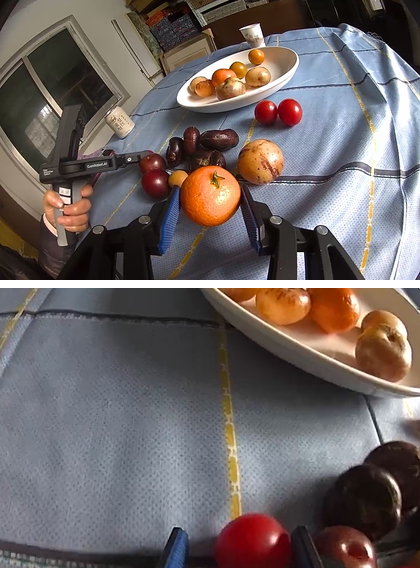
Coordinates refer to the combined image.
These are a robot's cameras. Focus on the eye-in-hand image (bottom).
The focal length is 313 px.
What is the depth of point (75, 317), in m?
0.183
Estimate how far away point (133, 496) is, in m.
0.135
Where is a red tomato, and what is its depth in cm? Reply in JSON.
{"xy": [253, 549], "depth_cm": 11.0}
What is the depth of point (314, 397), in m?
0.201
